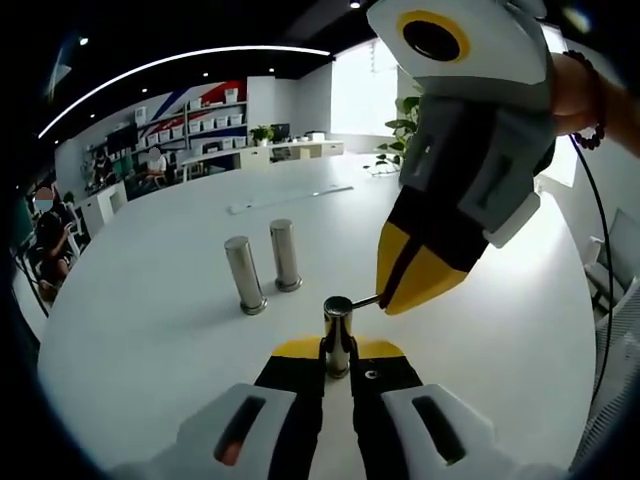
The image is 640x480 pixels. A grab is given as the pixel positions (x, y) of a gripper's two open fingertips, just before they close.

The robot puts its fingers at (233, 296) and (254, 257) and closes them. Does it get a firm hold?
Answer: Yes

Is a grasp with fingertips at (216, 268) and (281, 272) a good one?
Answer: Yes

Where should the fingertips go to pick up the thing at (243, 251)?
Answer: [[226, 262], [267, 290]]

